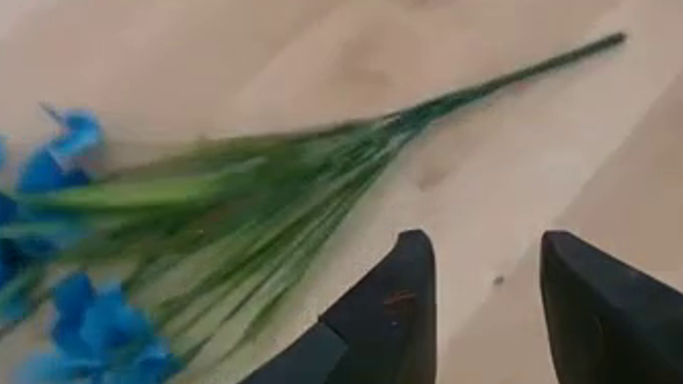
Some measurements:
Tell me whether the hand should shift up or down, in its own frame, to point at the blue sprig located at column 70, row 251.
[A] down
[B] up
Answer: [A]
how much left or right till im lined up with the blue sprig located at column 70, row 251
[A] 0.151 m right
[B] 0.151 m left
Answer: [B]
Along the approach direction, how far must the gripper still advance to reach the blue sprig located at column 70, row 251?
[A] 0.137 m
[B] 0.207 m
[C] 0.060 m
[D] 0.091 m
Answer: [A]
